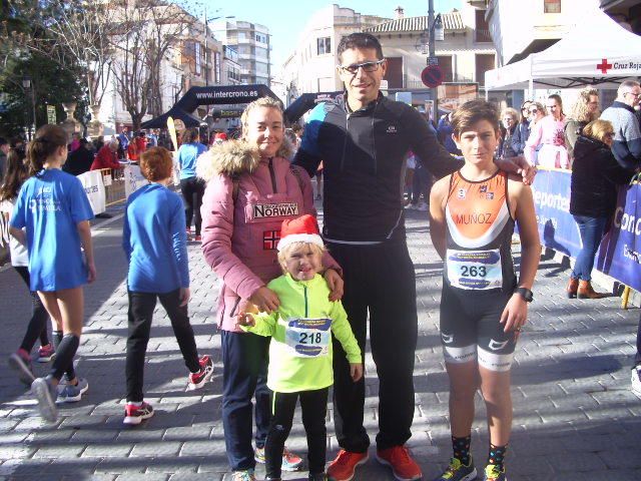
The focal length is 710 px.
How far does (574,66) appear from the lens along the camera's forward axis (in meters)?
11.0

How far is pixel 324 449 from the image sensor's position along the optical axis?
333 centimetres

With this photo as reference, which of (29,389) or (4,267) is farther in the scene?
(4,267)

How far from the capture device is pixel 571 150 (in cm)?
898

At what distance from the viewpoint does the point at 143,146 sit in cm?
2834

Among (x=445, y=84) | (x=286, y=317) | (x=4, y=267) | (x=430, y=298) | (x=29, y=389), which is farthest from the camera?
(x=445, y=84)

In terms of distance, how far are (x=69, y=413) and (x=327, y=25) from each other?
7161cm

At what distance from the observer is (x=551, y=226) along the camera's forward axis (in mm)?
8898

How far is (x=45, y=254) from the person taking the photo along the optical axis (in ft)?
14.8

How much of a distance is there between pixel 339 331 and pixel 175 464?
4.15 ft

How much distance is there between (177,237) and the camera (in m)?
4.45

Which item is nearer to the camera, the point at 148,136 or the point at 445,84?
the point at 148,136

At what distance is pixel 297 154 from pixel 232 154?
501 mm

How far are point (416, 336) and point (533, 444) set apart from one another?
972 mm

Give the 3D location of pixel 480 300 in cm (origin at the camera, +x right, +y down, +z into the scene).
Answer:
(74, 27, 325)

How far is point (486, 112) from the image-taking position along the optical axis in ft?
10.6

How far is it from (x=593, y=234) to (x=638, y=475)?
383cm

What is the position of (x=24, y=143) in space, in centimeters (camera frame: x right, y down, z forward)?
(-813, -265, 1938)

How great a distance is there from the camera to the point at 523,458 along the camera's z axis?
12.3 ft

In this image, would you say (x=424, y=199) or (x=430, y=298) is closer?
(x=430, y=298)

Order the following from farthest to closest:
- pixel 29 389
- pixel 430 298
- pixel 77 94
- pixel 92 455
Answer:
pixel 77 94 > pixel 430 298 > pixel 29 389 > pixel 92 455

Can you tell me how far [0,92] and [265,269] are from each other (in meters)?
32.7

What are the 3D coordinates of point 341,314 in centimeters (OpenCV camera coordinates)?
(10, 34, 330)
